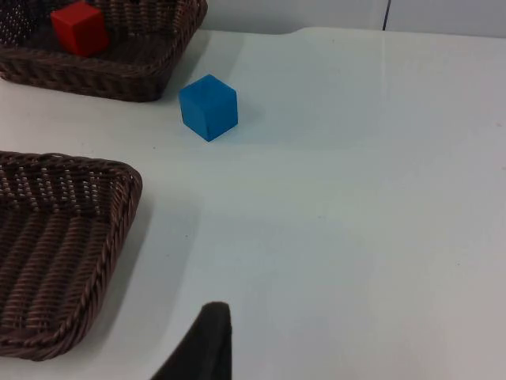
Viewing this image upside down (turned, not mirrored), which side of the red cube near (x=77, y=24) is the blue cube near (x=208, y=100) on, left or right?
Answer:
Left.
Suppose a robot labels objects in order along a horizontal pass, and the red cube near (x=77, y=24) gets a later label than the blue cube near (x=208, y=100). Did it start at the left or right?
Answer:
Right.
